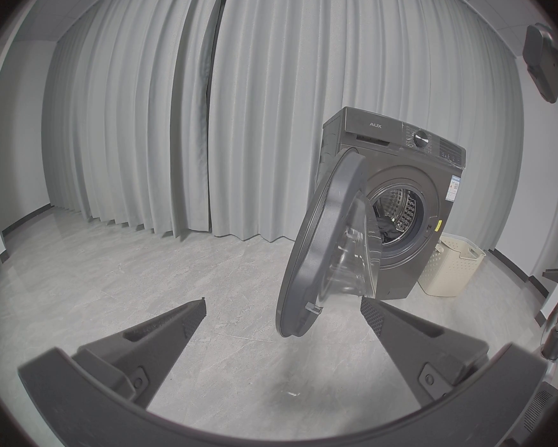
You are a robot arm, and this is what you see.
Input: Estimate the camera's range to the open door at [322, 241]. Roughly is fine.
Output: 8 inches.
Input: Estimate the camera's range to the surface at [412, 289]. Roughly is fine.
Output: 33 inches.
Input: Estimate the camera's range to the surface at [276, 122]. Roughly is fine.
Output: 34 inches.
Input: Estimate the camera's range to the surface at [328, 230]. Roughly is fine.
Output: 8 inches.
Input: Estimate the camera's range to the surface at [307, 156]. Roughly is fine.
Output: 37 inches.
